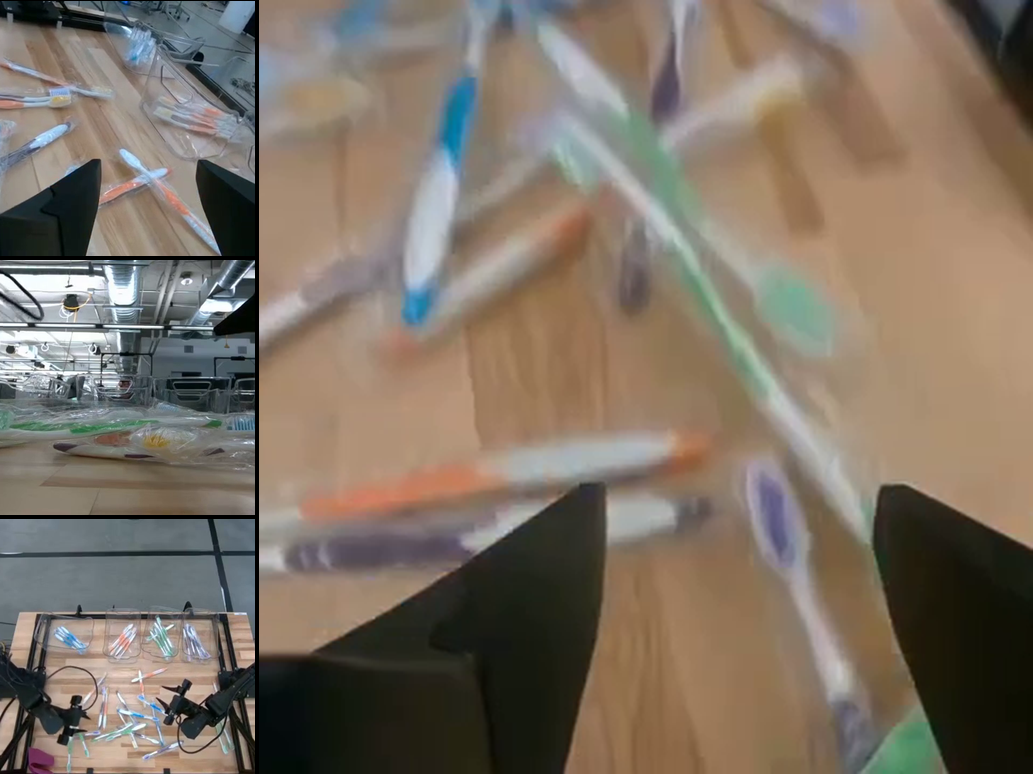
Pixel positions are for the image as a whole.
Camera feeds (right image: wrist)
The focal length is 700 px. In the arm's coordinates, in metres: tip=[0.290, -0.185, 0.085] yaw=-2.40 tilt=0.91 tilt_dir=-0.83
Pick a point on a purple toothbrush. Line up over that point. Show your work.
Purple toothbrush: pixel (797, 581)
Where the gripper would land: (730, 644)
Gap right in the image ≈ 0.019 m
Gap up in the image ≈ 0.016 m
Image right, in the arm's axes = (cos(yaw), sin(yaw)) = (cos(-2.40), sin(-2.40)) = (-0.737, -0.675)
Image up, in the arm's axes = (-sin(yaw), cos(yaw)) = (0.675, -0.737)
Move = gap right × image right + gap up × image up = 0.019 × (-0.737, -0.675) + 0.016 × (0.675, -0.737) = (-0.003, -0.025) m
Target = tip + move = (0.290, -0.185) + (-0.003, -0.025) = (0.287, -0.210) m
Distance to move = √((-0.003)² + (-0.025)²) = 0.025 m
Lined up before moving (within 0.02 m)? 0.025 ≥ 0.02, so no
